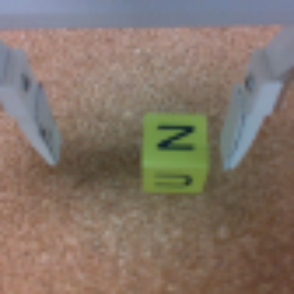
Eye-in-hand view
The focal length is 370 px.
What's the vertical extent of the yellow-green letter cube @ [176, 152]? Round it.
0.04 m.

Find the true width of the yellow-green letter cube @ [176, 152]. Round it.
0.03 m.

